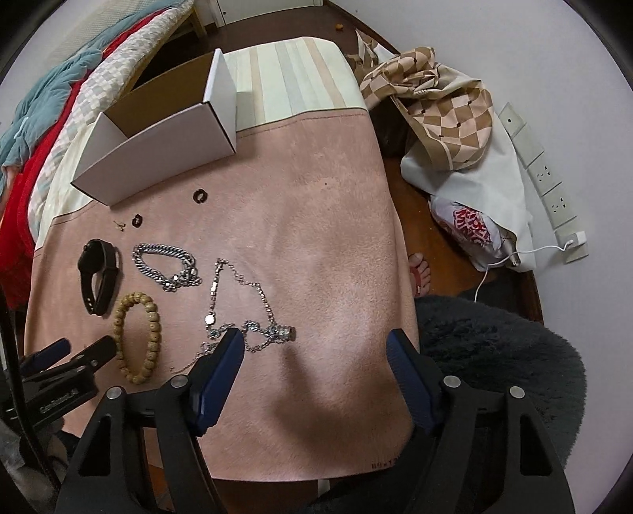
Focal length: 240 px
For point (223, 88) versus point (391, 395), the deeper object is point (223, 88).
Point (247, 171) has a depth from the camera of 201 mm.
Seen from the camera, point (489, 336) lies at a depth of 126 mm.
